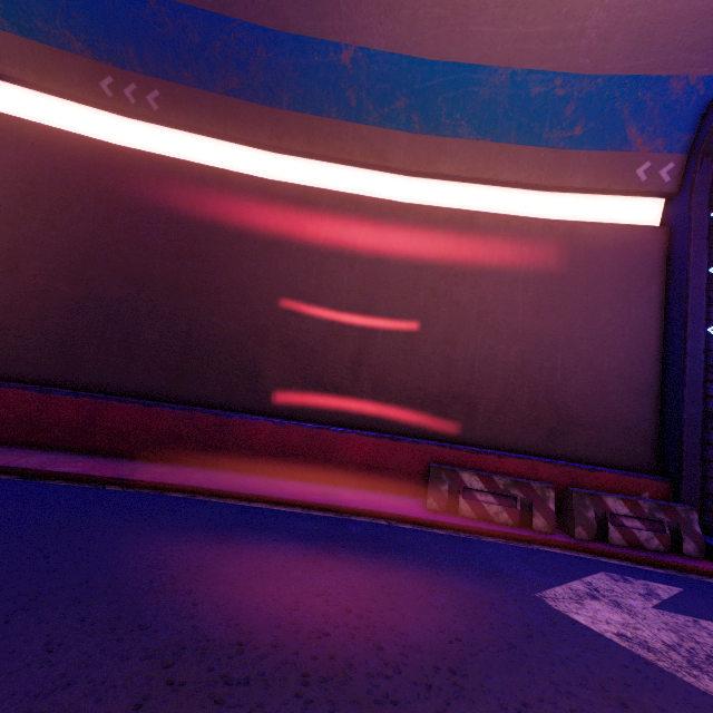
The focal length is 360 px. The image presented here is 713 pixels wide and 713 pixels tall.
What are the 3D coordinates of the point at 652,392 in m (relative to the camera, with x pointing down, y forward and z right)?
(0.89, 8.78, 7.29)

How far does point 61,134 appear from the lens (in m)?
8.85

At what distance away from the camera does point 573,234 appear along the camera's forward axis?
31.2ft

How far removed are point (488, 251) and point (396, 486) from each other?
6.60 m

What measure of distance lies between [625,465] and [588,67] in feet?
30.8

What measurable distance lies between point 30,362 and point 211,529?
268 inches

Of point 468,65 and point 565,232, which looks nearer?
point 468,65

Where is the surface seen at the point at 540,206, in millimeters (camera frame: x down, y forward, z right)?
(-4229, 10062, 5204)

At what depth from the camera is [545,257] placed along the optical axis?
31.4 ft

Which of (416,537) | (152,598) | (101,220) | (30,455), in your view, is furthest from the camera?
(101,220)

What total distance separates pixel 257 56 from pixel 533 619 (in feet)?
40.0

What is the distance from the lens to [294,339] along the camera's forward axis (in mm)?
9320

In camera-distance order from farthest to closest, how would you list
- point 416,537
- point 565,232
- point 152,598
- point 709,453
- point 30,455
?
point 565,232, point 709,453, point 30,455, point 416,537, point 152,598

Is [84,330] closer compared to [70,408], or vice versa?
[70,408]

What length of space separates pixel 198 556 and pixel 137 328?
6516mm

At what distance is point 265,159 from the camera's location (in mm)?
10031

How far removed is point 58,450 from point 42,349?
8.22ft

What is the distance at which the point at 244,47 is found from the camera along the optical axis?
8.62m

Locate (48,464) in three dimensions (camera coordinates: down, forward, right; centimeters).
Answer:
(203, 673, -581)

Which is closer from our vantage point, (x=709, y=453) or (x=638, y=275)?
(x=709, y=453)

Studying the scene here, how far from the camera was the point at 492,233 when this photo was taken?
31.8 ft

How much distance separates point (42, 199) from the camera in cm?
869

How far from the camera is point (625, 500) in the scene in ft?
23.2
